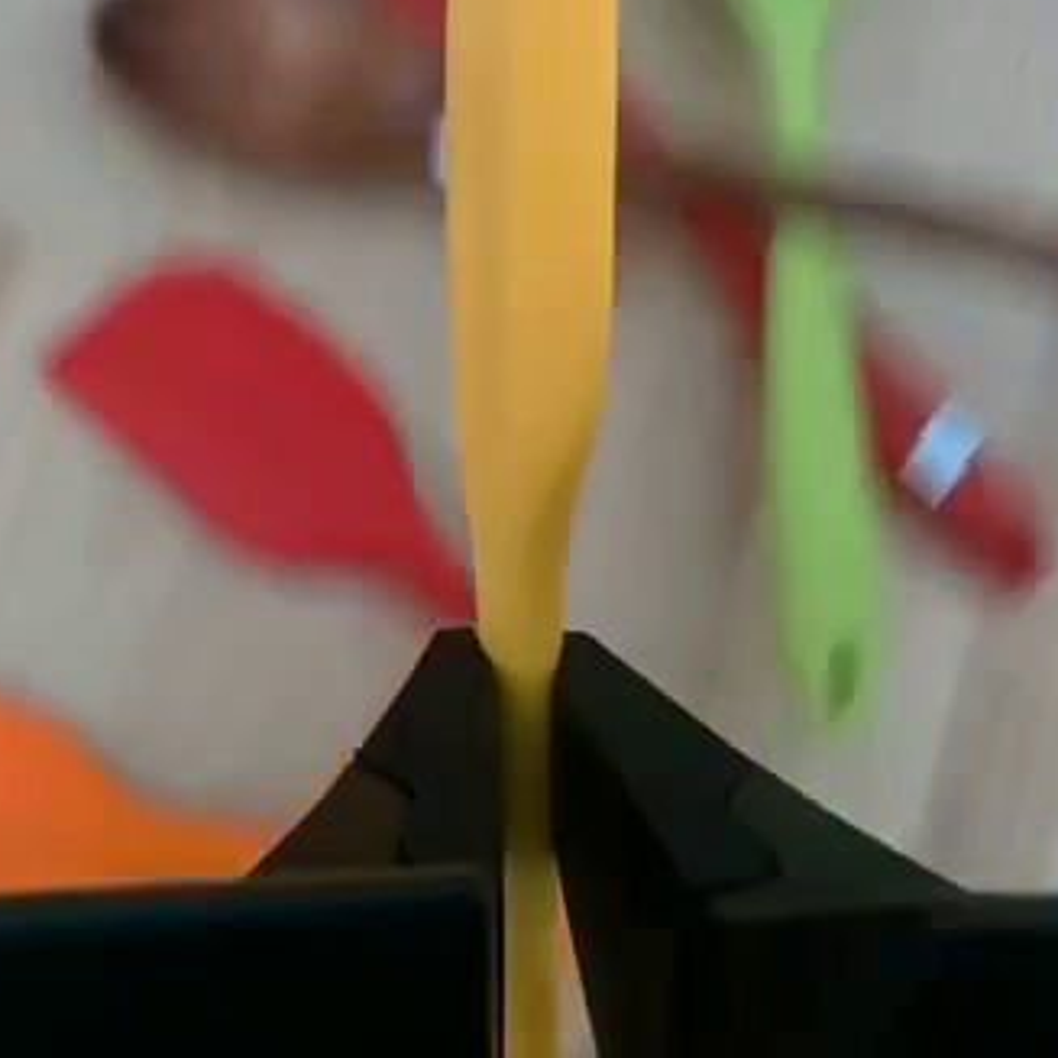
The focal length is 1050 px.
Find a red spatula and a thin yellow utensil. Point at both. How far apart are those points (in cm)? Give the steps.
Red spatula: at (215, 383), depth ≈ 17.5 cm
Thin yellow utensil: at (554, 37), depth ≈ 8.6 cm
Difference in the image plane ≈ 4.9 cm
Depth difference = 17.5 − 8.6 = 8.9 cm
Straight-line distance = √(difference in the image plane² + depth difference²) = √(4.9² + 8.9²) = 10.2 cm
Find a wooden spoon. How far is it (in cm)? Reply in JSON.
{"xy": [273, 72], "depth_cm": 18.1}
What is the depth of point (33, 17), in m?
0.190
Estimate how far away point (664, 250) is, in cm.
19.7
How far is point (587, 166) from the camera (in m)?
0.087
